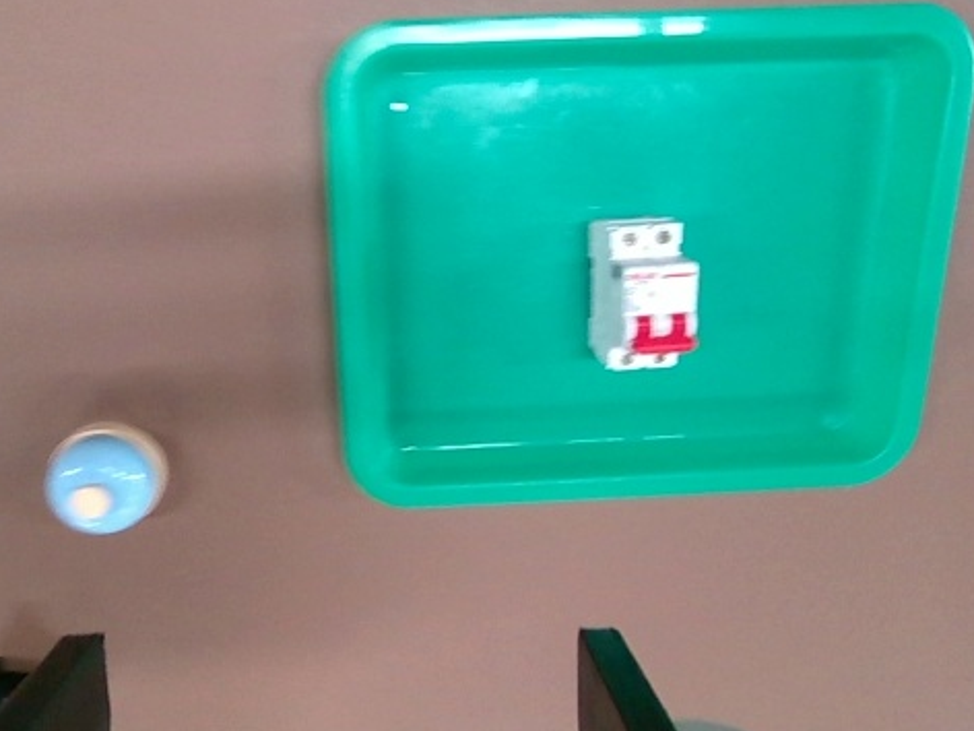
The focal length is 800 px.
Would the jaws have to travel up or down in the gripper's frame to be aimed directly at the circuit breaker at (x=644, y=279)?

It's up in the gripper's frame.

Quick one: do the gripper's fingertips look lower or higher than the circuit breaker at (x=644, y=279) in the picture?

In the picture, the gripper's fingertips appear lower than the circuit breaker at (x=644, y=279).

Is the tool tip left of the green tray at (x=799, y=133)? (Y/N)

Y

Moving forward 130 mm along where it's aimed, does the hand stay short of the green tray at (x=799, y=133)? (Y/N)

Y

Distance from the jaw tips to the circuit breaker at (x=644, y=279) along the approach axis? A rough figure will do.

9 in in the pointing direction.

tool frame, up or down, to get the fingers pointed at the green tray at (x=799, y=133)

The gripper should go up.

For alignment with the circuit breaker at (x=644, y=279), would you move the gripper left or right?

For the circuit breaker at (x=644, y=279), it's right.

